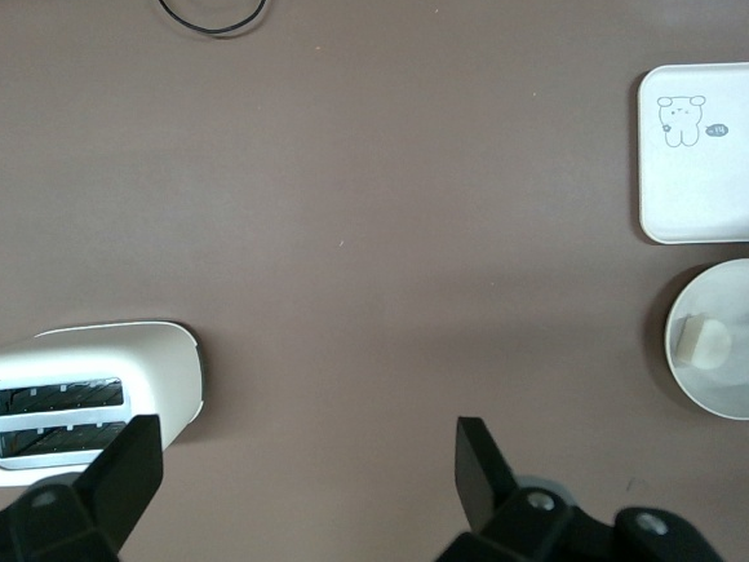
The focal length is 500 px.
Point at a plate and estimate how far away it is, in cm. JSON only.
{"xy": [692, 106], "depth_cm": 61.7}
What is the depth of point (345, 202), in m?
0.627
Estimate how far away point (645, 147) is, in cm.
61.9
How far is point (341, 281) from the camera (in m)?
0.630
